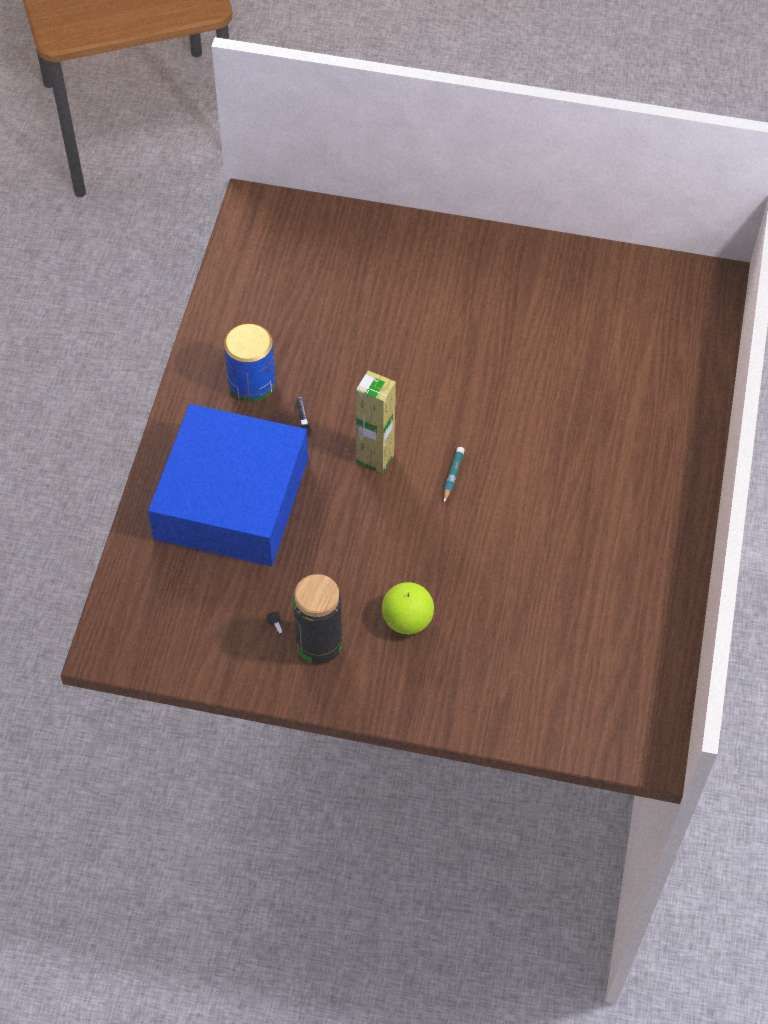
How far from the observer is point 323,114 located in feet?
9.32

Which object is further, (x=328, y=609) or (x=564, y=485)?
(x=564, y=485)

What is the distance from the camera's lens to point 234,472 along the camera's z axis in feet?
8.52

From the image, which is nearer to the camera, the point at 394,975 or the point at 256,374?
the point at 256,374

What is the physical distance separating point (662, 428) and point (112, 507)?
1.43 meters

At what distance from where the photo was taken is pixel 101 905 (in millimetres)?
3280

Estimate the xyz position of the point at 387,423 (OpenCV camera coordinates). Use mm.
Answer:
(5, -131, 2602)

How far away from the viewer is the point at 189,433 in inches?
103.71

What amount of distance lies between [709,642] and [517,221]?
2.886 ft

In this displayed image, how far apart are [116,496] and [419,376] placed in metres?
1.17

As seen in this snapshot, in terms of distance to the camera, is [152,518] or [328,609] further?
[152,518]

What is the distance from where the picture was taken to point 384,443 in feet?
8.63

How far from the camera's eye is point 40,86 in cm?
440.7

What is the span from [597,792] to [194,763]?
78.6 centimetres

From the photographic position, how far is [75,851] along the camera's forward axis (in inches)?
131.32

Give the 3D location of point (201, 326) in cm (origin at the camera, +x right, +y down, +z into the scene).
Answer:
(-29.5, -30.0, 284.5)

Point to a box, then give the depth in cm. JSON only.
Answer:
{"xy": [375, 421], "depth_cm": 258.7}

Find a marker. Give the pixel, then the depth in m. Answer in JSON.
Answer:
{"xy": [453, 472], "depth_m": 2.684}

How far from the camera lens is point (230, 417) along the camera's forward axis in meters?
2.65
